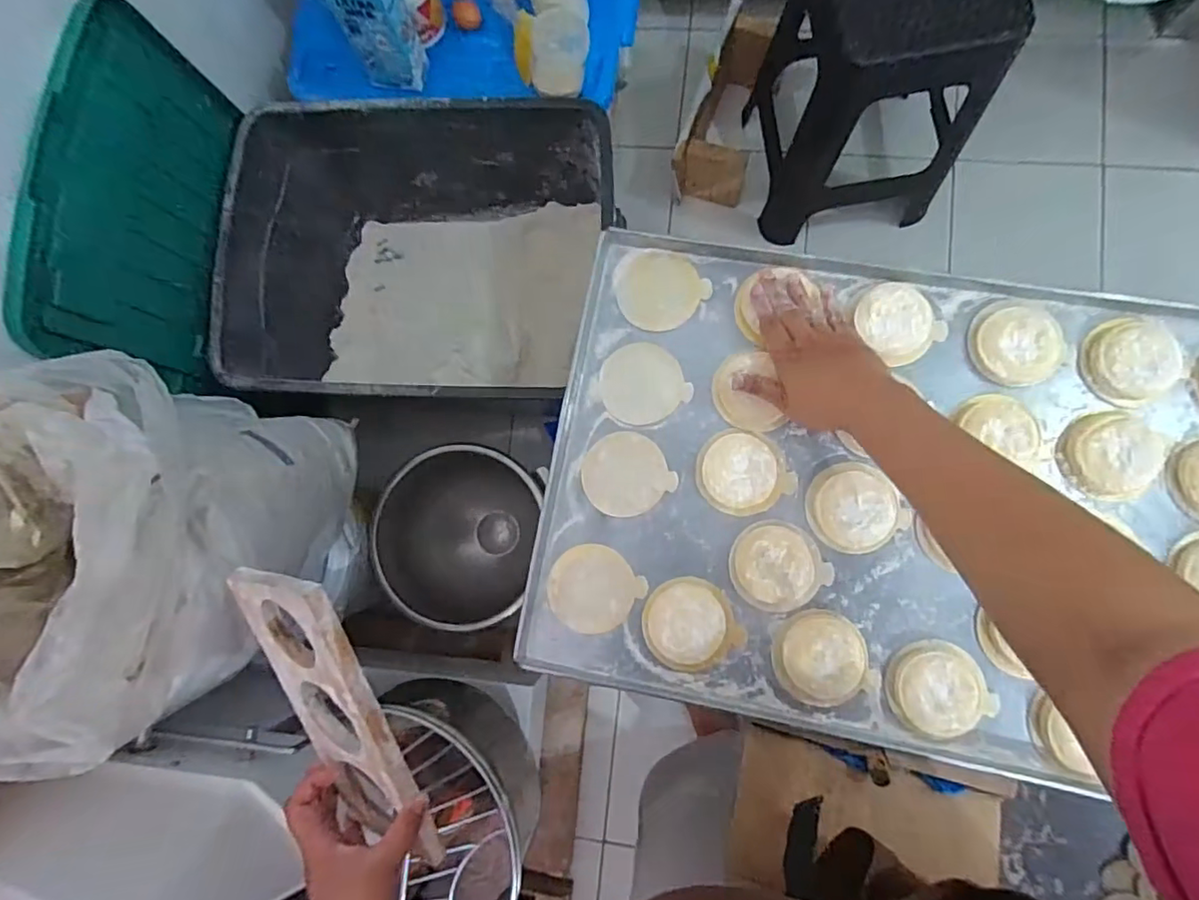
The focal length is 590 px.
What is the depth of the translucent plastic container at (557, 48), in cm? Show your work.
Edge pixels: (553, 0), (553, 97)
Physical size ≈ 15.9 cm
Apparent size = 97 − 0 = 97 px
Distance from the camera = focal length × physical size / apparent size = 590 × 15.9 / 97 = 96.7 cm
